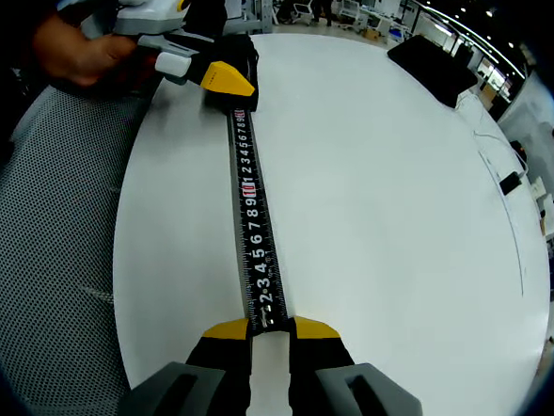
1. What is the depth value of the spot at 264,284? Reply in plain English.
Relative to the camera, the spot at 264,284 sits at a depth of 11.1 cm.
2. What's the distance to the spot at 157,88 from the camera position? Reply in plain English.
In camera coordinates, the spot at 157,88 has a depth of 25.5 cm.
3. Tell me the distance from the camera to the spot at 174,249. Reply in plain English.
The spot at 174,249 has a depth from the camera of 14.2 cm.
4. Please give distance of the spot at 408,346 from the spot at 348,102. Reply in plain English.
The actual distance between the spot at 408,346 and the spot at 348,102 is close to 28.3 cm.
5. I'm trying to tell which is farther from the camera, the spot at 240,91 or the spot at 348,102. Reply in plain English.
As for the spot at 240,91 and the spot at 348,102, the farther away is the spot at 348,102.
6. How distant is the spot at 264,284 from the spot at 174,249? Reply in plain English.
Taking depth into account, the spot at 174,249 and the spot at 264,284 are 8.2 cm apart.
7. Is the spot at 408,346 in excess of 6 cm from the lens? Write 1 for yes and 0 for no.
1
